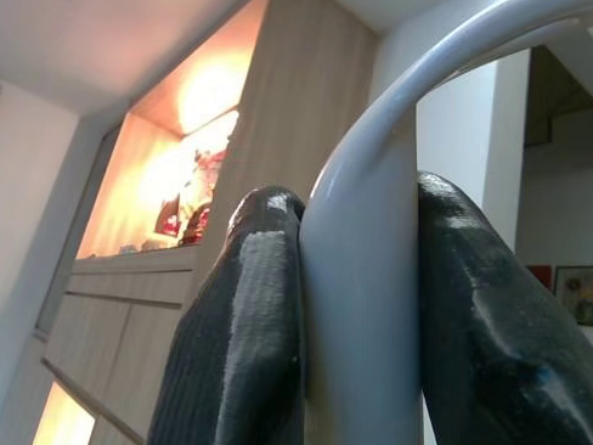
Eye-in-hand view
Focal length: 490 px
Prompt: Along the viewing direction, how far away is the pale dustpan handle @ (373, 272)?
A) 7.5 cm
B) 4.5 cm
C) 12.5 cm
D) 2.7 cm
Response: A) 7.5 cm

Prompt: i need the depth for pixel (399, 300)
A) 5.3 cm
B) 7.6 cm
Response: B) 7.6 cm

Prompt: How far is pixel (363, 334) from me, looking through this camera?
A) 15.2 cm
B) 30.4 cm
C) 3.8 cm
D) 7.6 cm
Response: D) 7.6 cm

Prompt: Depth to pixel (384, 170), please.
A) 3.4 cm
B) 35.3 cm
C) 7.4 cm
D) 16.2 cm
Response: C) 7.4 cm

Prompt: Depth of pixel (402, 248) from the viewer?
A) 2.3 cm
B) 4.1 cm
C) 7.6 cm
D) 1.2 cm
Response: C) 7.6 cm

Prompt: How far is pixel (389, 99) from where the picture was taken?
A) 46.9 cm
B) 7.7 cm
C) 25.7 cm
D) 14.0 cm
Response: B) 7.7 cm

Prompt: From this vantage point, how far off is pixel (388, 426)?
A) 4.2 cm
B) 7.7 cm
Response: B) 7.7 cm

